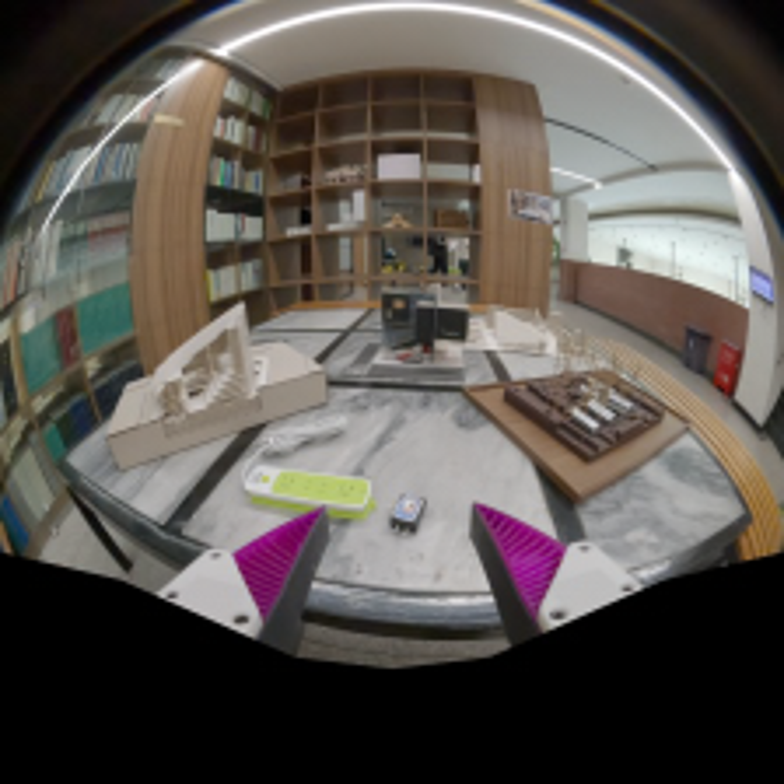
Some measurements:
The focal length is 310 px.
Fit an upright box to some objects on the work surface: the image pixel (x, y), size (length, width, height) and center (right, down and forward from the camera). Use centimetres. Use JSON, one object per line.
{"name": "small black electronic device", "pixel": [407, 512], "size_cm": [5.0, 3.7, 2.4], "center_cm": [2.2, 17.3, 40.6]}
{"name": "green white power strip", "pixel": [267, 484], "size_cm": [20.6, 5.8, 3.1], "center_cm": [-12.9, 15.7, 43.5]}

